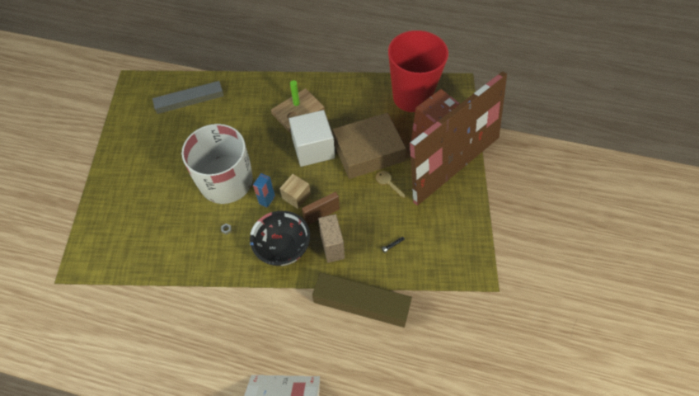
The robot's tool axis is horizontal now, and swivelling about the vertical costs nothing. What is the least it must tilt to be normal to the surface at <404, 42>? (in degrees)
8

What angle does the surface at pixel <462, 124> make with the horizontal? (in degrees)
80

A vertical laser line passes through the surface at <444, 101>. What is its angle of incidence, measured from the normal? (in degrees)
0

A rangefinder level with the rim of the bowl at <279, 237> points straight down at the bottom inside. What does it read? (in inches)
1

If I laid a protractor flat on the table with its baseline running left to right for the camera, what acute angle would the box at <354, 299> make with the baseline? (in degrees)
16

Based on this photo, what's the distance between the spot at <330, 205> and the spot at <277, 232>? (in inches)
3

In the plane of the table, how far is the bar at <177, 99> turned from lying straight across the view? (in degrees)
19

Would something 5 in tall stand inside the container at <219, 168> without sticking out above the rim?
no

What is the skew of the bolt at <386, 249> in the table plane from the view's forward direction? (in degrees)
59

